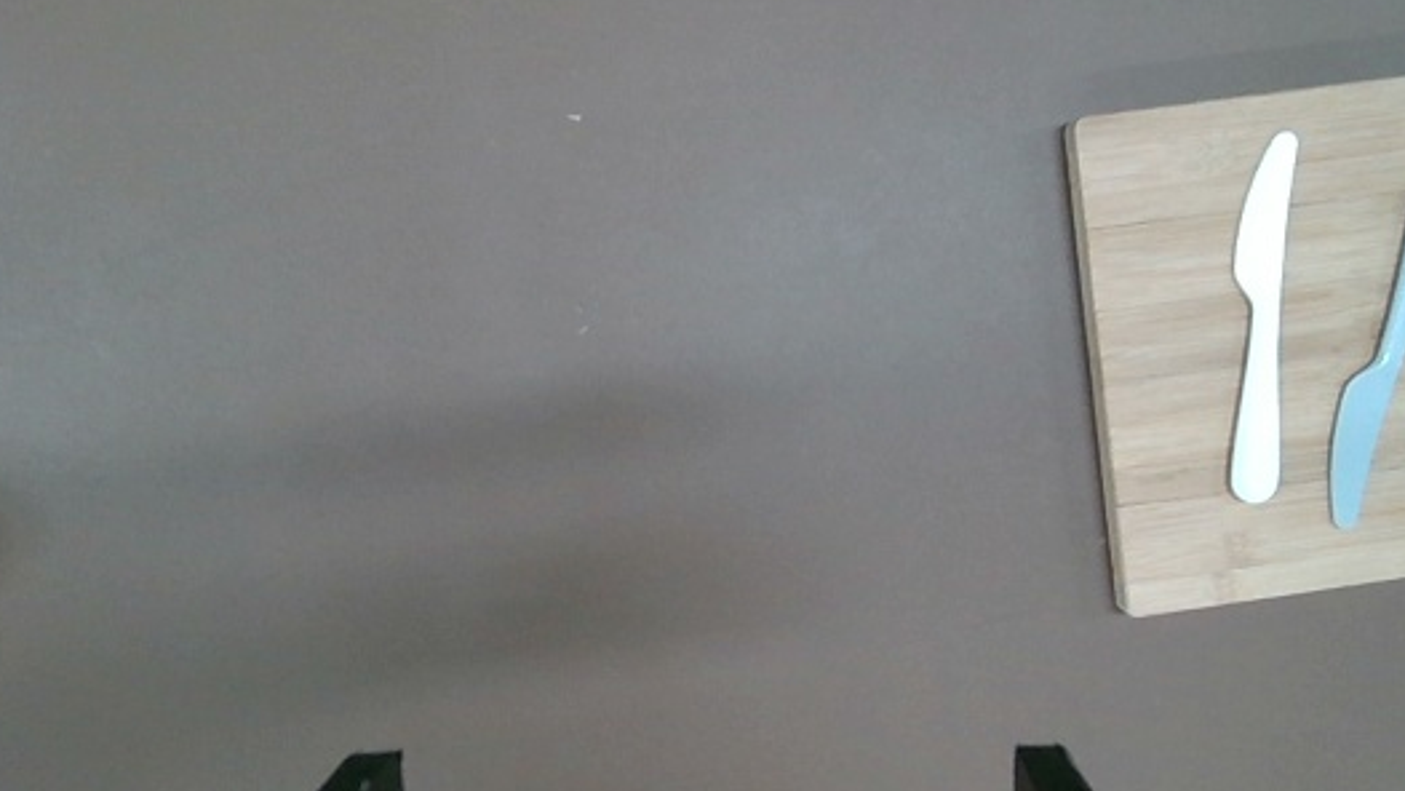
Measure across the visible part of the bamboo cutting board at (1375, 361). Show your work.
Physical size ≈ 23.4 cm
Edge pixels: (1342, 87), (1402, 575)
Size in pixels = √((1402 - 1342)² + (575 - 87)²) = 492 px
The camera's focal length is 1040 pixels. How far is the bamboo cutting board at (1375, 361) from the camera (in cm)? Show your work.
Distance = focal length × physical size / size in pixels = 1040 × 23.4 / 492 = 49.5 cm
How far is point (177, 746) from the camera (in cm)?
48.9
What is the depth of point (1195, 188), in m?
0.48
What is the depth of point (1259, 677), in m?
0.51
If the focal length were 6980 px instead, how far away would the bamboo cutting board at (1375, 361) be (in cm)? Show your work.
Distance = focal length × physical size / size in pixels = 6980 × 23.4 / 492 = 332.0 cm
